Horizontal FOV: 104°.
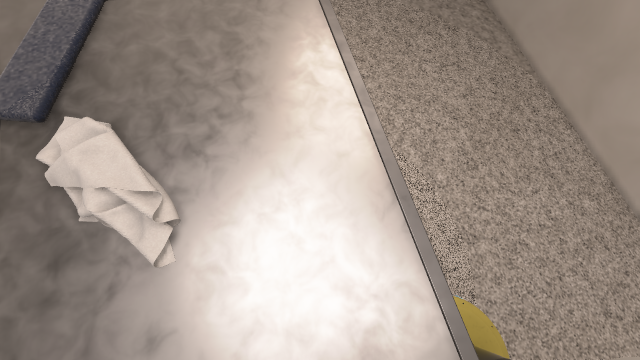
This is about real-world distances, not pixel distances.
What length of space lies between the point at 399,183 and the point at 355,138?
14.7 centimetres

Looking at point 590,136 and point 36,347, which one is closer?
point 36,347

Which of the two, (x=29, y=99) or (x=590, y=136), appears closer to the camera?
(x=29, y=99)

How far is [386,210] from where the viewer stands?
54.5cm

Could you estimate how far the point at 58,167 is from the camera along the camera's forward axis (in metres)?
0.476

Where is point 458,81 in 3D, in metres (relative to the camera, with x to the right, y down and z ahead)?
(0.961, -0.683, 1.746)

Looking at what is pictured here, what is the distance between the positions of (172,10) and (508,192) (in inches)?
70.29

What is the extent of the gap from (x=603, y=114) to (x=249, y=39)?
2.110m

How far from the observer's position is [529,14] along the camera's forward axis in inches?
71.02

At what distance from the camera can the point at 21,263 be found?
0.446 m

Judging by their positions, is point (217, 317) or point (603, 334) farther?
point (603, 334)

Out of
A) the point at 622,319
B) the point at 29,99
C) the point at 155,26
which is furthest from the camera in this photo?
the point at 622,319

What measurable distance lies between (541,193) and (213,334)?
184.6 centimetres

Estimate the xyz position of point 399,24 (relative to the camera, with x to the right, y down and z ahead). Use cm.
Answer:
(59.8, -116.9, 189.1)

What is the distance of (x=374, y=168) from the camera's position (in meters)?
0.578

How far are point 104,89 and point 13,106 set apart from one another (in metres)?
0.160

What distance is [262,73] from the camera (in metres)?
0.642

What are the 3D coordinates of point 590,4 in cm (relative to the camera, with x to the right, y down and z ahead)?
(159.7, -103.6, 148.6)

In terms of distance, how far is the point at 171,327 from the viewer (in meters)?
0.434

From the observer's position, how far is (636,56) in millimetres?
1358

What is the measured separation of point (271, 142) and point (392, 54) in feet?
5.155

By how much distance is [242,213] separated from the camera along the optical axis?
51.3 cm

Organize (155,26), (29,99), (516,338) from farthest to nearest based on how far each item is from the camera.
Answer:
(516,338) → (155,26) → (29,99)
